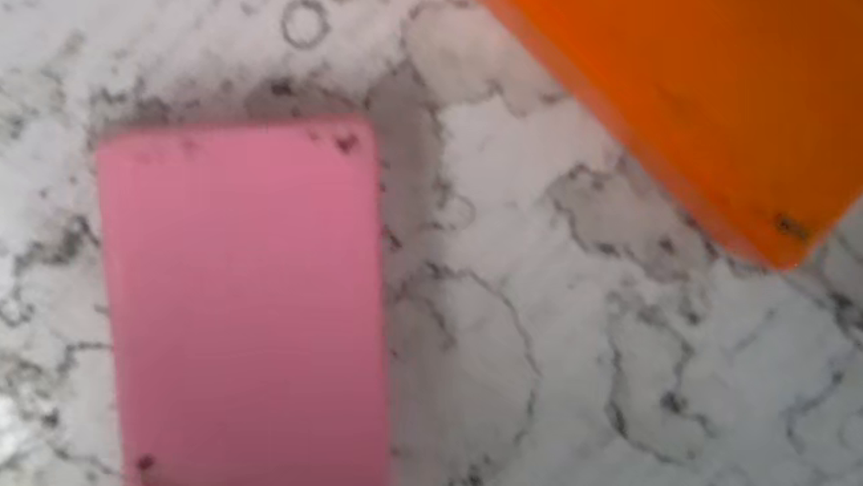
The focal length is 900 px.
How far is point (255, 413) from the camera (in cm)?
9.3
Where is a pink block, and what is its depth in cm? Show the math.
Pixel: (242, 215)
Edge pixels: (120, 424), (387, 406)
Size in the image = sqrt((387 - 120)^2 + (424 - 406)^2) = 268 px
Real size ≈ 2.7 cm
Distance from the camera = focal length * real size / size in the image = 900 * 2.7 / 268 = 9.1 cm
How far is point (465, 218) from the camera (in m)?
0.107
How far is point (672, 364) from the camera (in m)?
0.111
